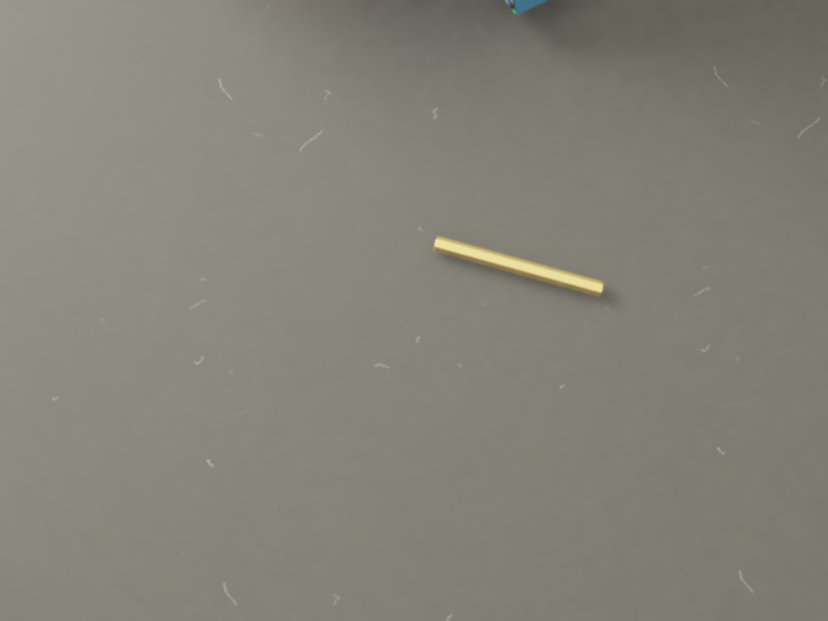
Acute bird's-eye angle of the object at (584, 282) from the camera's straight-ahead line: 71°
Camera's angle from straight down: 5°
